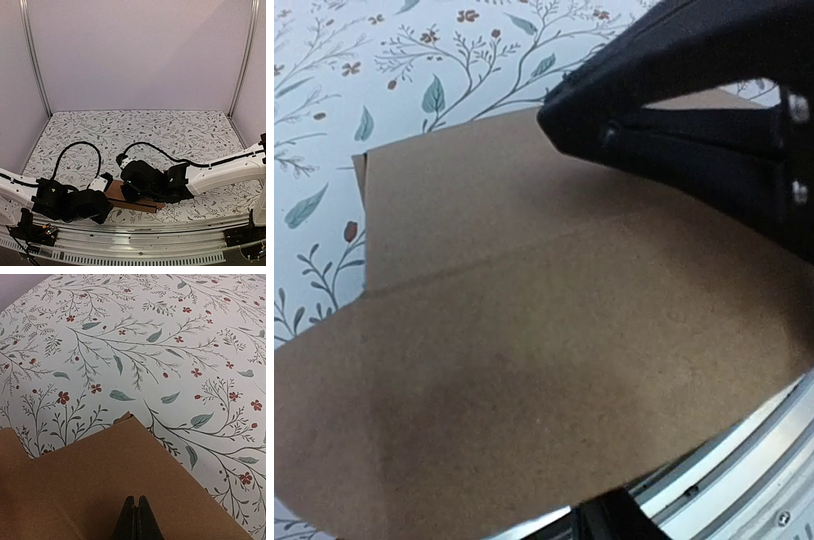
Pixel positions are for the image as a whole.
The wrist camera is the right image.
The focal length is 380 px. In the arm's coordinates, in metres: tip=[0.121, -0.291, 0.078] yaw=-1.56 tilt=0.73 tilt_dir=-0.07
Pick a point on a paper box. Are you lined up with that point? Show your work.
Paper box: at (540, 337)
Where the gripper would land if it went straight down: (504, 462)
Offset right in the image ≈ 0.002 m
Offset up in the image ≈ 0.030 m
Image right, in the arm's axes = (cos(yaw), sin(yaw)) = (cos(-1.56), sin(-1.56)) = (0.011, -1.000)
Image up, in the arm's axes = (-sin(yaw), cos(yaw)) = (1.000, 0.011)
Move = offset right × image right + offset up × image up = 0.002 × (0.011, -1.000) + 0.030 × (1.000, 0.011) = (0.030, -0.002) m
Goal = tip + move = (0.121, -0.291) + (0.030, -0.002) = (0.151, -0.293) m
Distance to move = √(0.030² + (-0.002)²) = 0.030 m
Lined up (within 0.02 m)? 0.030 ≥ 0.02, so no
